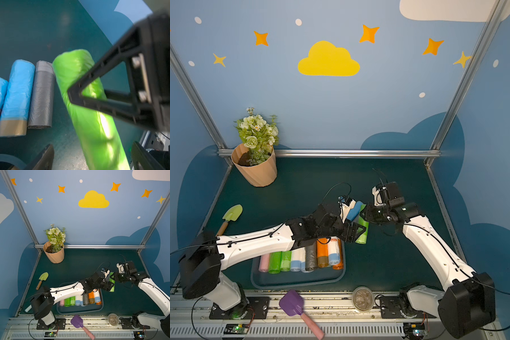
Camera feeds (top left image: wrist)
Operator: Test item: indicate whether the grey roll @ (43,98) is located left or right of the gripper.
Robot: left
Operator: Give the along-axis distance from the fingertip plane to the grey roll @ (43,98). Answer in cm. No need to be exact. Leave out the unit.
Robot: 12
